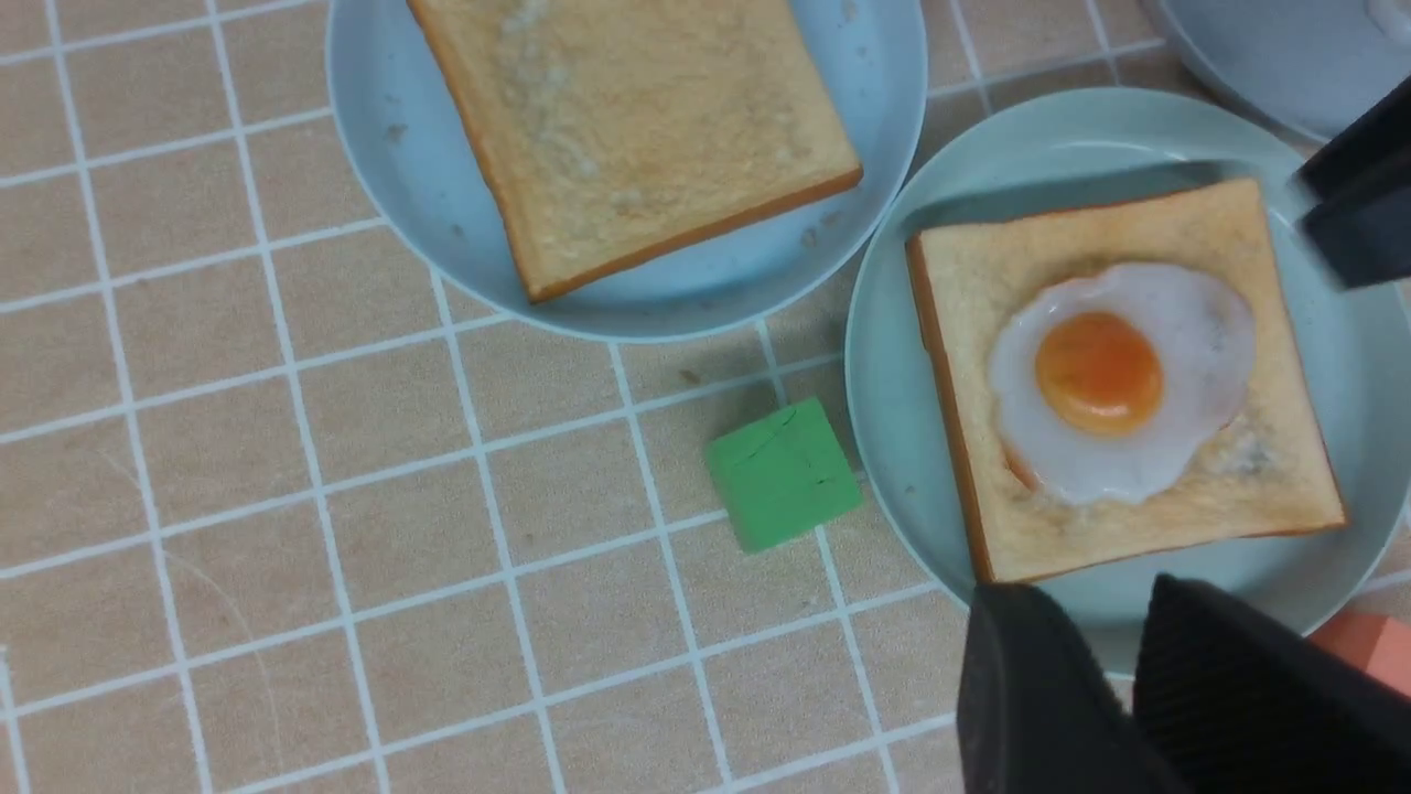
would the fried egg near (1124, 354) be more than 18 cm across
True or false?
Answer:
False.
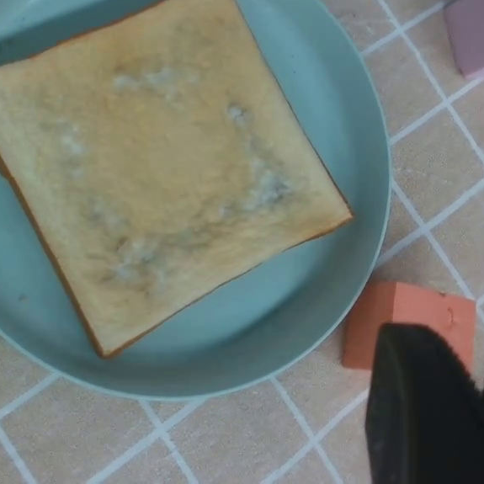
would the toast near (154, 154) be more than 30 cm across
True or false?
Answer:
False.
